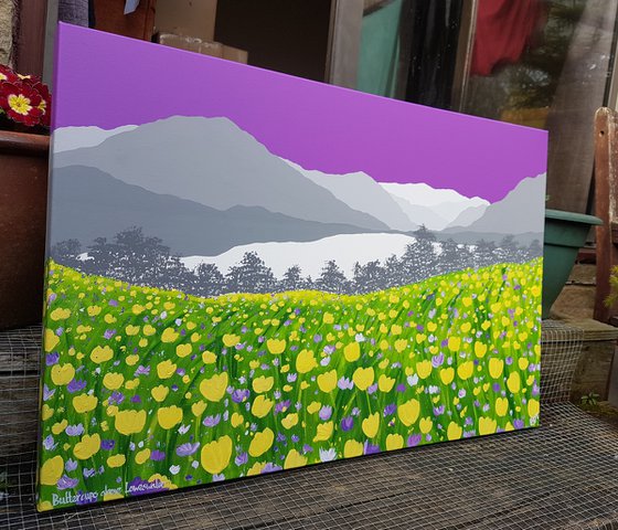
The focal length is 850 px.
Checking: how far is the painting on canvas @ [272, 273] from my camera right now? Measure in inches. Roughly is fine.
48 in
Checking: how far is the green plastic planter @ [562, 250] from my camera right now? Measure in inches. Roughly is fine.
69 in
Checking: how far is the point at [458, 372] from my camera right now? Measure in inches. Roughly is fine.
54 in
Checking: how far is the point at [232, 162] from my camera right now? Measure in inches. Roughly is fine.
46 in
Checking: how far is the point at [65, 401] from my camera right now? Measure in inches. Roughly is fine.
43 in
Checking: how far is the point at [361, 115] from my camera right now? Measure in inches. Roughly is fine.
50 in
